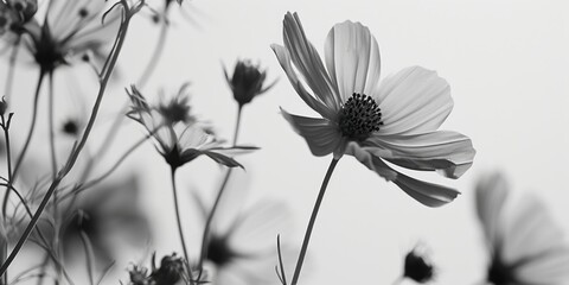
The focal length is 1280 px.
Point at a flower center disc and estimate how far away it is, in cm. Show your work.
Pixel: (359, 116)
Edges: (352, 138), (366, 95)
Apparent span = √((366 − 352)² + (138 − 95)²) = 45 px
Real span ≈ 1.5 cm
Distance from the camera = focal length × real span / apparent span = 1280 × 1.5 / 45 = 42.7 cm
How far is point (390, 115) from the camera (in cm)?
45.8
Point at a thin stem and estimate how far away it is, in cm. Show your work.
Pixel: (217, 201)
Edges: (198, 279), (242, 106)
Apparent span = √((242 − 198)² + (279 − 106)²) = 179 px
Real span ≈ 5.7 cm
Distance from the camera = focal length × real span / apparent span = 1280 × 5.7 / 179 = 40.8 cm
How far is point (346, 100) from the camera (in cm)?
45.0
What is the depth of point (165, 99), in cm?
48.0
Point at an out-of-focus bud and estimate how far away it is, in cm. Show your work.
Pixel: (247, 82)
Edges: (244, 61), (249, 101)
Apparent span = √((249 − 244)² + (101 − 61)²) = 40 px
Real span ≈ 1.4 cm
Distance from the camera = focal length × real span / apparent span = 1280 × 1.4 / 40 = 44.8 cm
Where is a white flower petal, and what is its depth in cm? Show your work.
Pixel: (404, 181)
Edges: (346, 149), (448, 202)
Apparent span = √((448 − 346)² + (202 − 149)²) = 115 px
Real span ≈ 3.6 cm
Distance from the camera = focal length × real span / apparent span = 1280 × 3.6 / 115 = 40.1 cm
